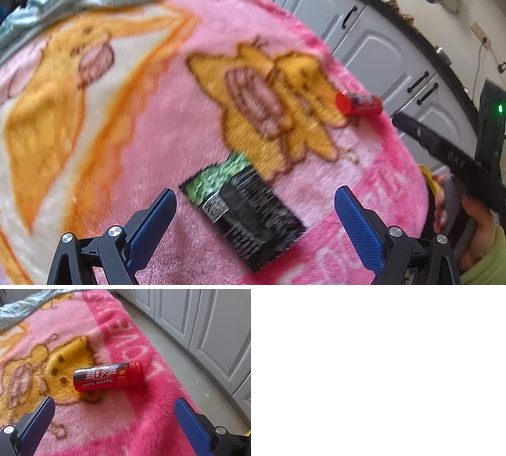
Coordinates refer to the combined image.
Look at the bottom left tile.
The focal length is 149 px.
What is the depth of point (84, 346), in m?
0.257
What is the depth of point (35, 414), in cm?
8.4
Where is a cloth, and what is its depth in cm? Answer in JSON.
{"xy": [15, 315], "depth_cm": 41.2}
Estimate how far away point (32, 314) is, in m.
0.426
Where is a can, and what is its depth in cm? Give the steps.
Location: (109, 376)
Edges: (73, 382), (143, 371)
Apparent size = √((143 - 73)² + (382 - 371)²) = 71 px
True size ≈ 9.0 cm
Depth = focal length × true size / apparent size = 149 × 9.0 / 71 = 18.9 cm
